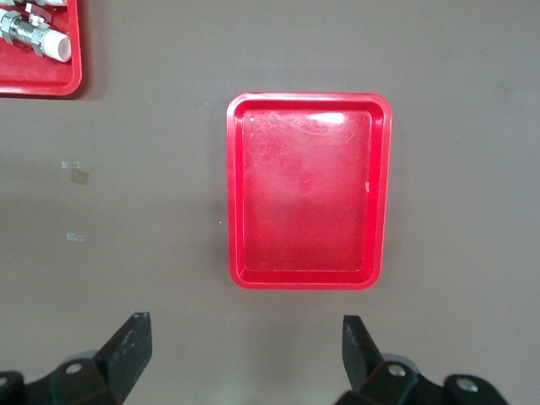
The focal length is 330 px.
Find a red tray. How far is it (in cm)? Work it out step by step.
Position in the image: (308, 192)
Edge pixels: (309, 94), (309, 289)
Apparent size = 289 - 94 = 195 px
True size ≈ 32.8 cm
Depth = focal length × true size / apparent size = 330 × 32.8 / 195 = 55.5 cm
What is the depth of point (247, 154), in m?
0.56
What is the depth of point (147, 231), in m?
0.59
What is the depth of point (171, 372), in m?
0.64
